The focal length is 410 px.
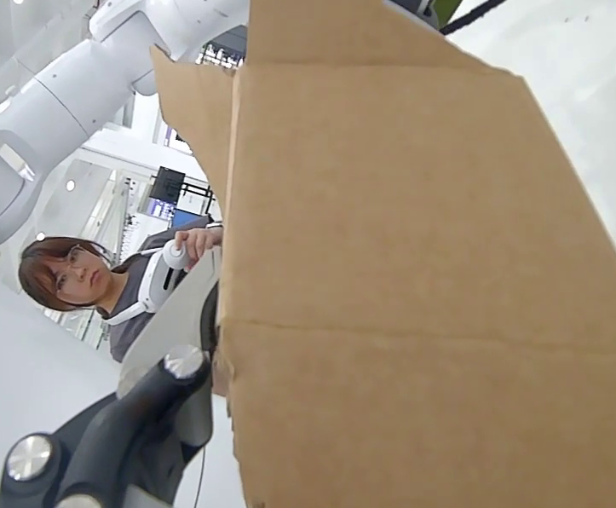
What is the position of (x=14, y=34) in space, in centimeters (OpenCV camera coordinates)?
(-382.8, -289.4, 456.2)

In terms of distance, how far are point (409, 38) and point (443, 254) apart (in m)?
0.063

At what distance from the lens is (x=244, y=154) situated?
0.290 ft

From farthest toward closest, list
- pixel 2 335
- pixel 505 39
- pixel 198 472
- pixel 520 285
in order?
1. pixel 505 39
2. pixel 198 472
3. pixel 2 335
4. pixel 520 285

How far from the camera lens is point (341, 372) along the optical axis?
0.065 m

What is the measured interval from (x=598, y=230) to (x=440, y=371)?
0.047m

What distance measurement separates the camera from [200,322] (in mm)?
92

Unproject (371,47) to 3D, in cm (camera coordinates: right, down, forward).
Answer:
(1.7, -5.5, 10.7)

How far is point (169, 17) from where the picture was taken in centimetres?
35.6

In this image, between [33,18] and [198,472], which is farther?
[33,18]

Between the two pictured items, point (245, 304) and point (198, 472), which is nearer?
point (245, 304)

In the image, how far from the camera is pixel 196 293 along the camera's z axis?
0.101 m

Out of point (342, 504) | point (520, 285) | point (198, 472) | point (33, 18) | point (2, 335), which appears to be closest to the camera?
point (342, 504)

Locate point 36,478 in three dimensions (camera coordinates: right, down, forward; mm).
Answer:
(-46, 38, 61)

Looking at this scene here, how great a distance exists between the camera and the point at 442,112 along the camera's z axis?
10.2 centimetres

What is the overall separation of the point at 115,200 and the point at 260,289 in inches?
252.47

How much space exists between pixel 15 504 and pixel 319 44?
0.120 meters

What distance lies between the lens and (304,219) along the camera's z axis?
0.080 m

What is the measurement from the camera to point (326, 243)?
0.254 feet

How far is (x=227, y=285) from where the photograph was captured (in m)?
0.071

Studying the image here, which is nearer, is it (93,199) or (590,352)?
(590,352)

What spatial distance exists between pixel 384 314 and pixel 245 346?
0.024 meters

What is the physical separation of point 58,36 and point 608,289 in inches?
279.29
